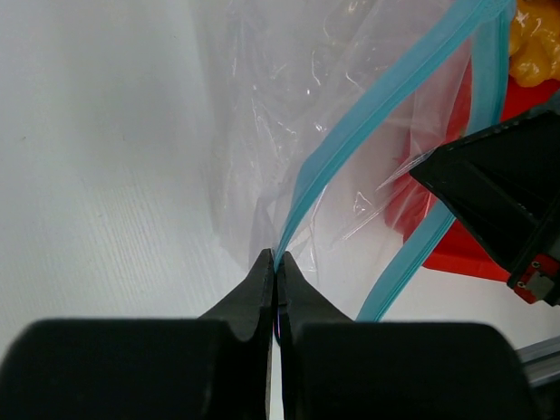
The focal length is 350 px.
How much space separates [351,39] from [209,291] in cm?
24.0

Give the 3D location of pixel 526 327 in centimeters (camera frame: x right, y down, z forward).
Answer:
(26.1, 12.5, 36.6)

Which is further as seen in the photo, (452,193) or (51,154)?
(51,154)

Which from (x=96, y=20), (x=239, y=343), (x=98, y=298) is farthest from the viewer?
(x=98, y=298)

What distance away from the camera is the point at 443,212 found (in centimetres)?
19.5

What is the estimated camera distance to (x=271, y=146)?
0.289 m

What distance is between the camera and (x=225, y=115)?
0.279m

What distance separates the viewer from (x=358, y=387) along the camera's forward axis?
2.9 centimetres

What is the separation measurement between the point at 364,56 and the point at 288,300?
0.260m

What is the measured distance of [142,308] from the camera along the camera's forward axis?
0.288m

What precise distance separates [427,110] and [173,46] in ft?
0.682

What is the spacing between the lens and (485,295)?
13.78 inches

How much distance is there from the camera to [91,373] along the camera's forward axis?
3.0 cm

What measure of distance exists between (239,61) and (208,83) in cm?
3.0

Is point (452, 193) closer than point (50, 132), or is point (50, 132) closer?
point (452, 193)

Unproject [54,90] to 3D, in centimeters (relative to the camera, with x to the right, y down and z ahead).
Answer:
(-16.3, -8.6, 25.5)

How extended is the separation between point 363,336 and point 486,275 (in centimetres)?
26.3

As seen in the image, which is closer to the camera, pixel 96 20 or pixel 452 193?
pixel 452 193

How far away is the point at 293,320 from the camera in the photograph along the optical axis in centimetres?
7.7

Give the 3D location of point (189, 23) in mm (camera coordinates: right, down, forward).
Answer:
(-68, -140, 265)

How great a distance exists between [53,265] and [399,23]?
340 millimetres

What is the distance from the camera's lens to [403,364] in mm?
30

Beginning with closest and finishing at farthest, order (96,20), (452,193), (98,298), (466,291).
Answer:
(452,193) → (96,20) → (98,298) → (466,291)
